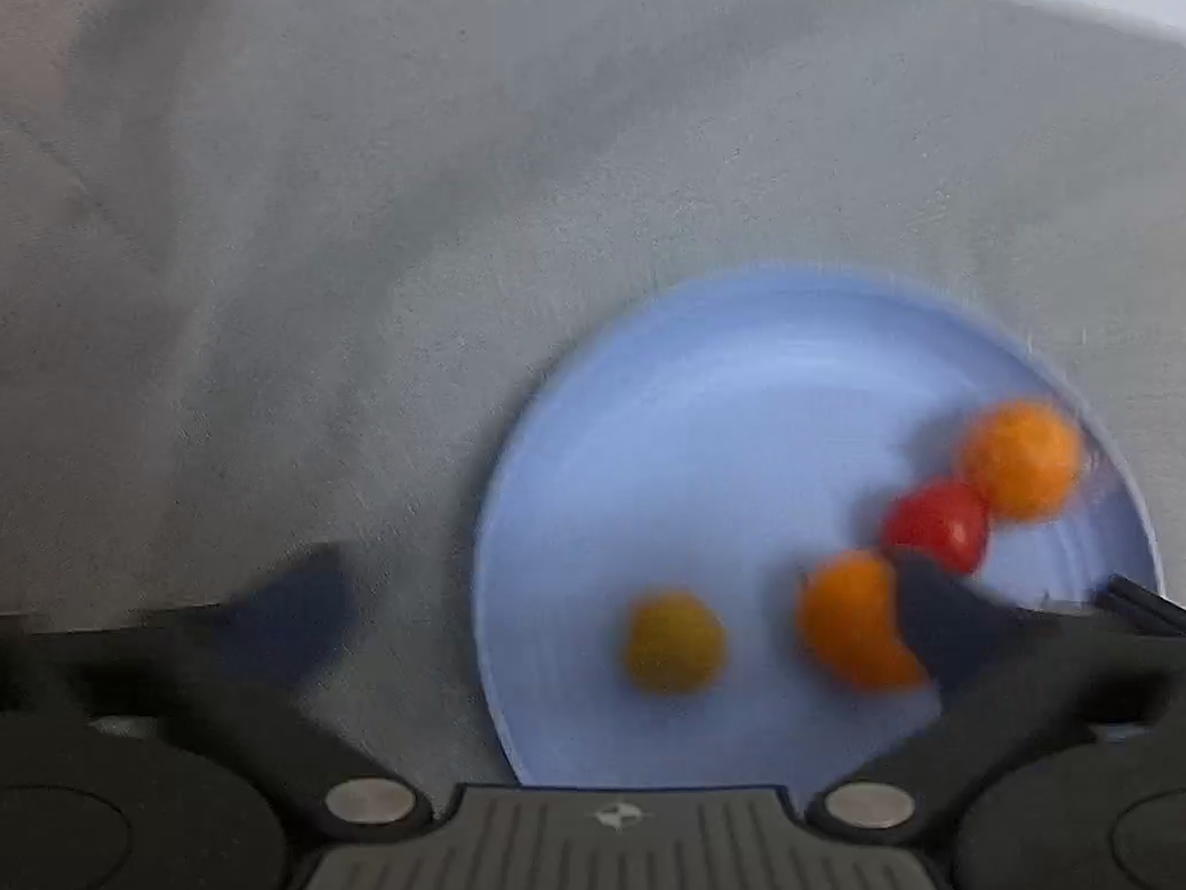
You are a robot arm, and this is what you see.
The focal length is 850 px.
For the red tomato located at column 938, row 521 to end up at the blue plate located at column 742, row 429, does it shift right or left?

left

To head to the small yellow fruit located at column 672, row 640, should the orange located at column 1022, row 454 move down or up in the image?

down

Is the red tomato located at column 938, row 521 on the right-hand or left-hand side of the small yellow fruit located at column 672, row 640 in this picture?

right

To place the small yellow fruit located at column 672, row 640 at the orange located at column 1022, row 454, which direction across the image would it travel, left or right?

right

